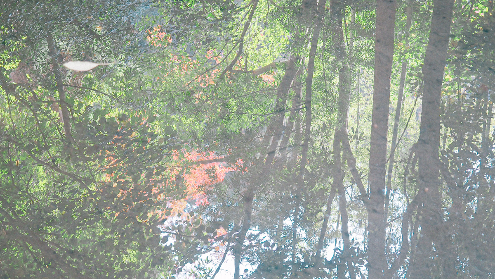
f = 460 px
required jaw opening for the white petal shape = 0.5 in
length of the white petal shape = 2.6 in
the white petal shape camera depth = 22.4 in
